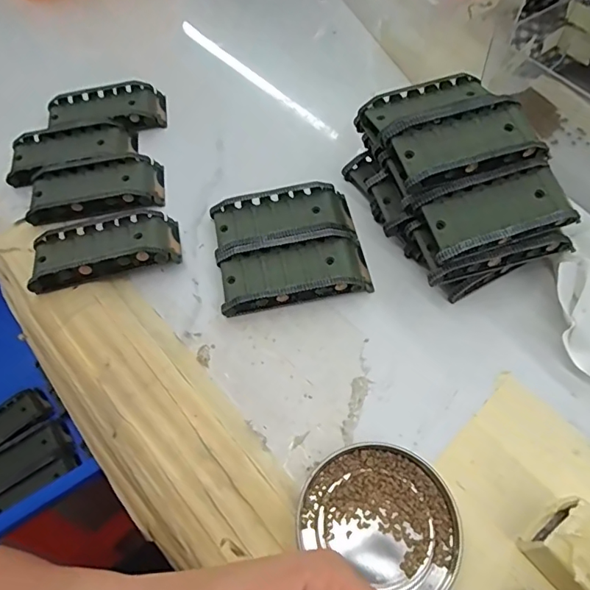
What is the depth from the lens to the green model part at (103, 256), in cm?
33.3
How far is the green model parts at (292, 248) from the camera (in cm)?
33.0
